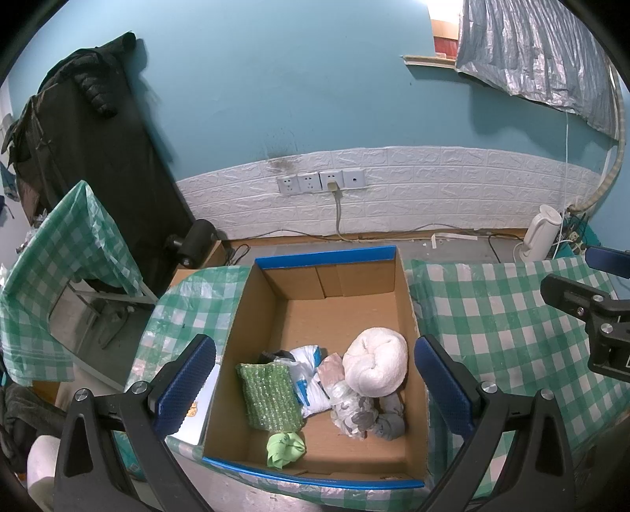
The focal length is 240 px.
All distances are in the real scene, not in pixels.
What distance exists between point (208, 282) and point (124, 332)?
3.051 feet

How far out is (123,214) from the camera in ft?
2.23

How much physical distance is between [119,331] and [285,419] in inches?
47.77

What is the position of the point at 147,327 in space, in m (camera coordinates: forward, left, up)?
(0.435, 0.369, -0.137)

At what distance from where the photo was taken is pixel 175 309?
1.536ft

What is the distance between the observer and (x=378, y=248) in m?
0.33

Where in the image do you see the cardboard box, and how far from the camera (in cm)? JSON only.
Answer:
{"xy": [327, 258], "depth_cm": 35.8}

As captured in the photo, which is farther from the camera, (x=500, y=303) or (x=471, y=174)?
(x=471, y=174)

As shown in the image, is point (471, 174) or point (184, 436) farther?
point (471, 174)

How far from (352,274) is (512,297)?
317 millimetres

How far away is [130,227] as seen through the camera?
72.3 cm

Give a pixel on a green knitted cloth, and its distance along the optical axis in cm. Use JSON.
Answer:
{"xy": [269, 396], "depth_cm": 27.3}

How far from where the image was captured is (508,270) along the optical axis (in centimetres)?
36.0

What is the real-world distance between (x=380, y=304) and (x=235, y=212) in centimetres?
85.7

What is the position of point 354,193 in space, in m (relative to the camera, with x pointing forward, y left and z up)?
(0.889, -0.159, 0.276)

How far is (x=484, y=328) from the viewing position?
0.32 meters

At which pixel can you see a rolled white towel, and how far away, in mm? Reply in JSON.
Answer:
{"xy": [376, 366], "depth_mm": 244}

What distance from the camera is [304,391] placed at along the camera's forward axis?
0.918 feet

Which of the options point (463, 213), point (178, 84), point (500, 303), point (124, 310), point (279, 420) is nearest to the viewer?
point (279, 420)

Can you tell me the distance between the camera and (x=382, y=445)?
0.24 meters
